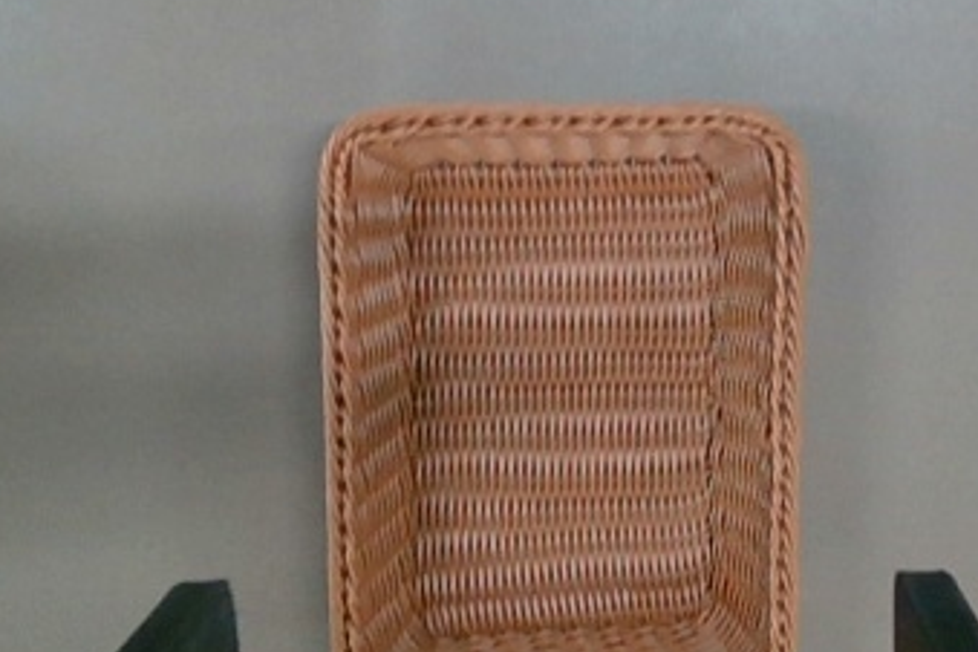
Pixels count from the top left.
Question: Can you tell me the distance from the gripper's fingers to the basket near (x=336, y=416)? Reply in plain English.
Answer: Roughly 434 mm.

